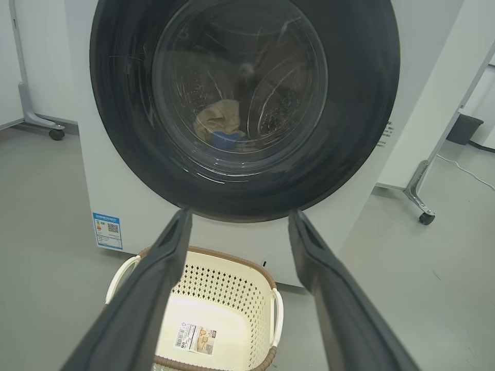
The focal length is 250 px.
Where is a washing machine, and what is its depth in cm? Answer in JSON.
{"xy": [237, 90], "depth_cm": 45.1}
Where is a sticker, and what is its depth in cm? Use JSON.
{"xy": [106, 223], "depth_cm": 59.0}
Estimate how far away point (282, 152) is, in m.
0.472
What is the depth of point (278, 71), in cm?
41.9
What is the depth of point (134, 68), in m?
0.411
